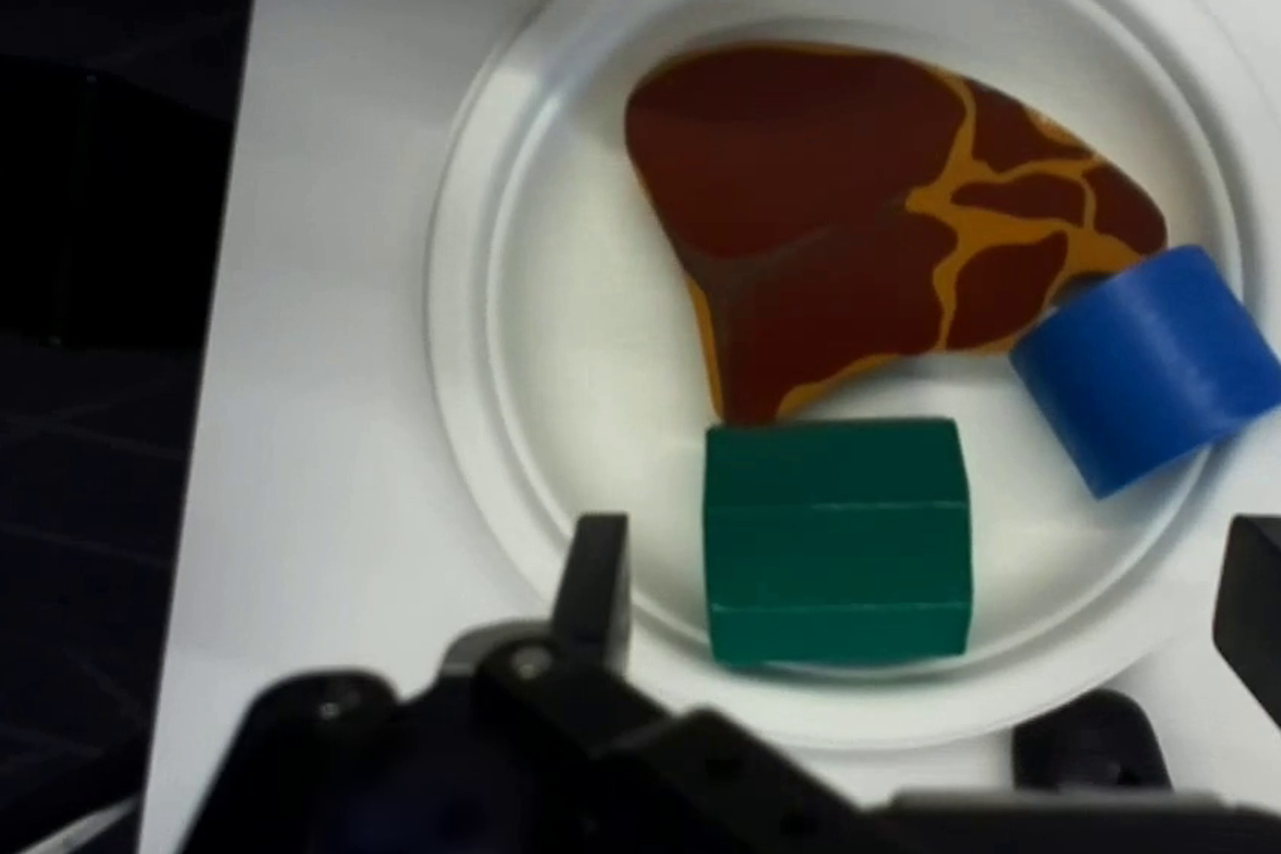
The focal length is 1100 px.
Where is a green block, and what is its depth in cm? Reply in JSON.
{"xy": [841, 547], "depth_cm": 16.5}
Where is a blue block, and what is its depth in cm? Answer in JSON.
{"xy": [1154, 369], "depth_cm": 17.0}
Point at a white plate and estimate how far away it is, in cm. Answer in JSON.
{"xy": [465, 291], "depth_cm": 19.6}
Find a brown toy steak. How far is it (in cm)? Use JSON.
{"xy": [827, 172], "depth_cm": 18.6}
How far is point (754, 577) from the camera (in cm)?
16.6
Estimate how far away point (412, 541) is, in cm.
20.7
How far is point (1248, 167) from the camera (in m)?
0.182
